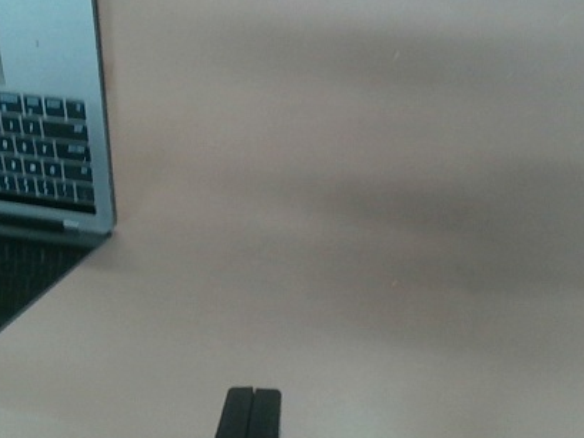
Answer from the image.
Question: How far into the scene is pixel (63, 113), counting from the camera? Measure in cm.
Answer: about 45.3 cm

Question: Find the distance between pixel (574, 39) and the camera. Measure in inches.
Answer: about 14.6 in

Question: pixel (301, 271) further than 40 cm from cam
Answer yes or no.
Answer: yes

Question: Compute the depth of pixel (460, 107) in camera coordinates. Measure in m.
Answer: about 0.403 m

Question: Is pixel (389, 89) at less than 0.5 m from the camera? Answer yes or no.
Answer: yes

